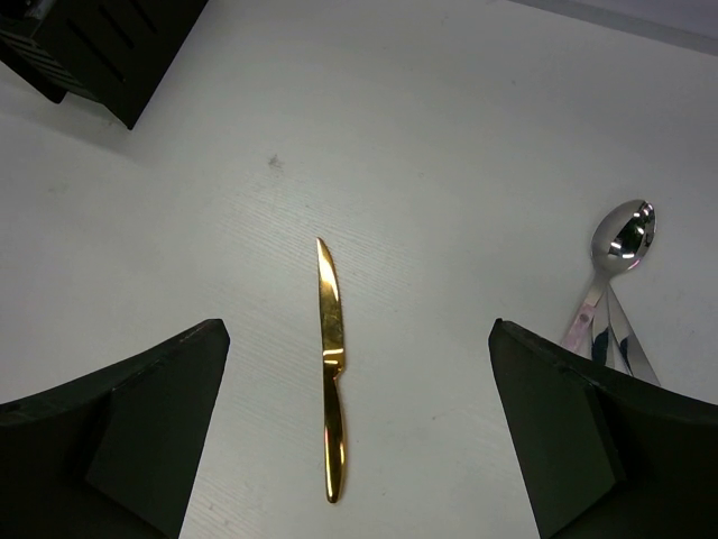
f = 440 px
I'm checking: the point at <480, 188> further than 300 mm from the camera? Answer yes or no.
yes
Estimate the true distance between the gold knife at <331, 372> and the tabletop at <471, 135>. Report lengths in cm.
25.0 cm
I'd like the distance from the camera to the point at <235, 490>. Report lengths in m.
0.352 m
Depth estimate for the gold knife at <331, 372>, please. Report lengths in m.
0.366 m
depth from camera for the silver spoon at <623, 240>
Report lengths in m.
0.347 m
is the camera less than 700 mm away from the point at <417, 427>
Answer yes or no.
yes
